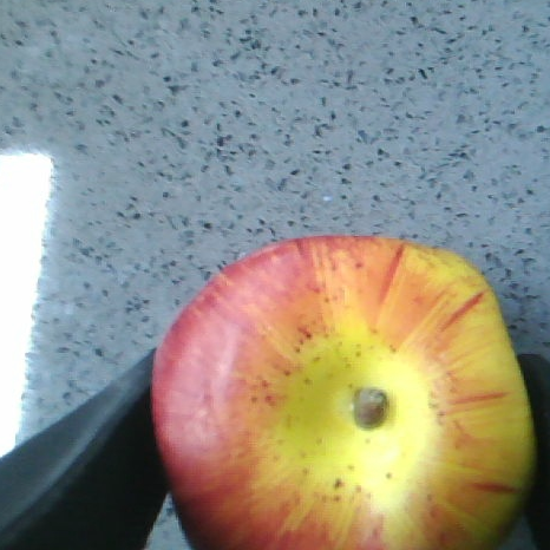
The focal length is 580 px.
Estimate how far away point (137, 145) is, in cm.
16.3
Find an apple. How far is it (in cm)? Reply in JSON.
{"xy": [340, 399], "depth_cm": 9.1}
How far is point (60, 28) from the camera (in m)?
0.169
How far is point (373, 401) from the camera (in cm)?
9.1
